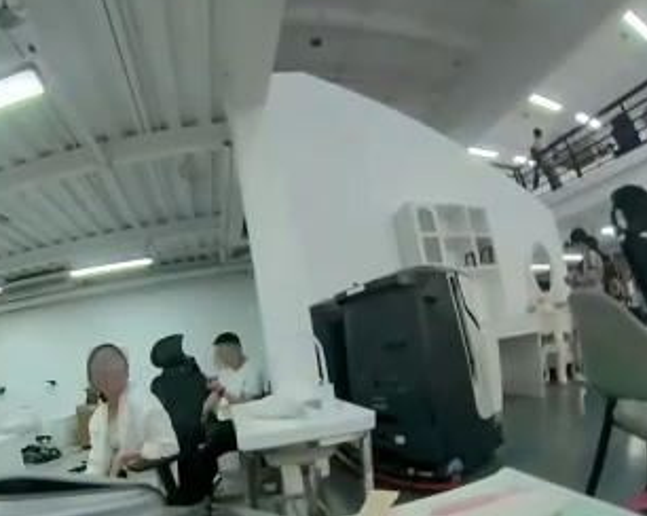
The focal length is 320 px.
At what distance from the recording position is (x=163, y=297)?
4257 mm

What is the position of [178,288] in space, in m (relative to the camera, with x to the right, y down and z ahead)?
(-2.105, 0.387, 4.380)

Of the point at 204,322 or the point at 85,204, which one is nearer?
the point at 85,204

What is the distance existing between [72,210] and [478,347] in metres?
3.711

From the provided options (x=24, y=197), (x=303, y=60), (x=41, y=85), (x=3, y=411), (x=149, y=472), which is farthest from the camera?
(x=303, y=60)

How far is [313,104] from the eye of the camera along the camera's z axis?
3315mm

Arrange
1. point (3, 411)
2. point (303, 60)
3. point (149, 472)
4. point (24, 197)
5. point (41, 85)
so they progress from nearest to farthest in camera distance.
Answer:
point (149, 472) → point (41, 85) → point (24, 197) → point (3, 411) → point (303, 60)

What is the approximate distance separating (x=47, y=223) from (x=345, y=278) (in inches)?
126.53

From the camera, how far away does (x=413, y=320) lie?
4.875ft

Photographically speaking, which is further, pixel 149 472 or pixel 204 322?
pixel 204 322

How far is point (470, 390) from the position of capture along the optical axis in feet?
4.859

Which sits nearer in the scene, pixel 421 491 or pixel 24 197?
pixel 421 491

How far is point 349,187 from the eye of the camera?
307.8cm

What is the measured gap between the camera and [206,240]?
4.224m

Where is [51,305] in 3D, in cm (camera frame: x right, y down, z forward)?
(-398.0, 49.0, 359.2)

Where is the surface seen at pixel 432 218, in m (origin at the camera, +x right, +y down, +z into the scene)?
(0.989, -0.370, 3.082)

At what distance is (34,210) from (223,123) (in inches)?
83.84

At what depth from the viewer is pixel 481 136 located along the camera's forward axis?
23.012 ft

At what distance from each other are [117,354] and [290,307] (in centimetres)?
94.7

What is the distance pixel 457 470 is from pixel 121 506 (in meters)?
1.629

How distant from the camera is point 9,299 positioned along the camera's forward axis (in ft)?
10.604

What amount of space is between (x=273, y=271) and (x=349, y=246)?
3.881 feet

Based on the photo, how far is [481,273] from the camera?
10.301 ft
